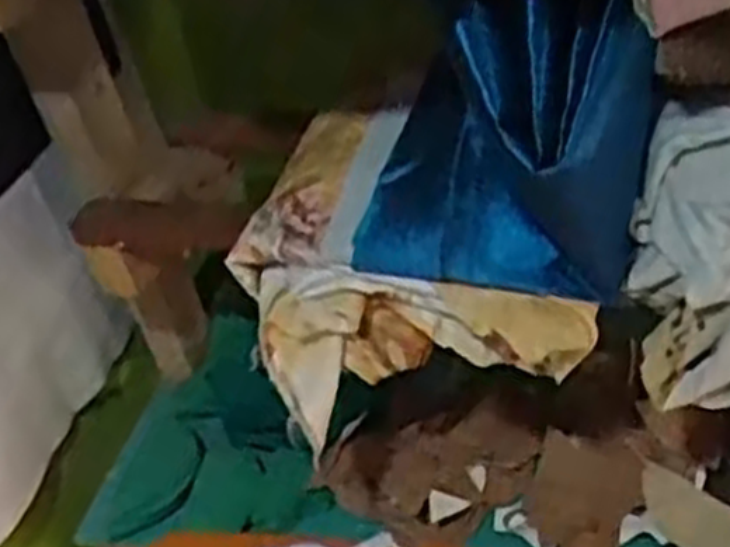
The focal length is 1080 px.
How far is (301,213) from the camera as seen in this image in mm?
746

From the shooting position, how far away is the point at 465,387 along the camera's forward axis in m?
0.95

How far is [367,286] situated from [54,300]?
0.42m

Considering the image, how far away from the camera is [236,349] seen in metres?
1.08

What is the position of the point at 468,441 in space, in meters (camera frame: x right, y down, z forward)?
(0.091, 0.148, 0.946)

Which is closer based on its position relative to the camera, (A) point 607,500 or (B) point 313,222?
(B) point 313,222

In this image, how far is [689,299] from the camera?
0.66 m

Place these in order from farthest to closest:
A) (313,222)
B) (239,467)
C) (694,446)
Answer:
1. (239,467)
2. (694,446)
3. (313,222)

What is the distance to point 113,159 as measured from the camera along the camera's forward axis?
3.115 feet

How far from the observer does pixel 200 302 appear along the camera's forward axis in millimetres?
1115

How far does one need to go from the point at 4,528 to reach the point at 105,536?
0.269 ft

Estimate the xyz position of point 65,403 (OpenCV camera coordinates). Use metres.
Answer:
(-0.283, 0.124, 1.060)

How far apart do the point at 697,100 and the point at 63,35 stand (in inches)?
19.37

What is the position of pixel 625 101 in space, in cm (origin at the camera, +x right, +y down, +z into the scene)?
(16.5, -11.0, 67.4)

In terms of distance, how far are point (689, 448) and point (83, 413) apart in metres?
0.58

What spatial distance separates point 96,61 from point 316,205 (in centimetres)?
27.3

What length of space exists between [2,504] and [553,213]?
0.56m

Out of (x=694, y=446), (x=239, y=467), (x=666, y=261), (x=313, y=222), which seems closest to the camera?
(x=666, y=261)

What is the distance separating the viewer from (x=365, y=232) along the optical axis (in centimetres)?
71.0

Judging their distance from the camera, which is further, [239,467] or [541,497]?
[239,467]

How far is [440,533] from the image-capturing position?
0.88 meters

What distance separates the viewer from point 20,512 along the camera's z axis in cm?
97.7

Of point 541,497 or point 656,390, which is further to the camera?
point 541,497
